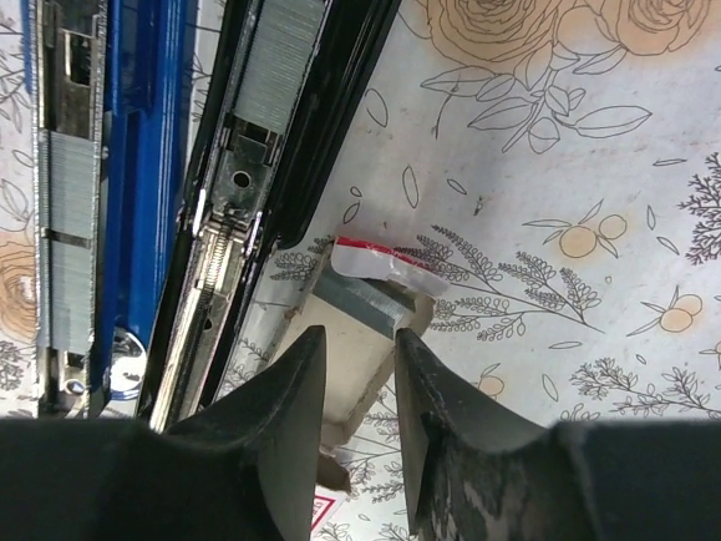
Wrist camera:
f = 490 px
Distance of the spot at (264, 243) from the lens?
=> 12.4 cm
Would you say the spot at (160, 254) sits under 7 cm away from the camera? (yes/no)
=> No
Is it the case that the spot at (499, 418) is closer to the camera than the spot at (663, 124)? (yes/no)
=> Yes
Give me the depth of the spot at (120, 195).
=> 12.8 cm
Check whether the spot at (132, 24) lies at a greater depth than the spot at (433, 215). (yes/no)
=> No
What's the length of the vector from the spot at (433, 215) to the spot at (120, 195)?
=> 8.8 cm
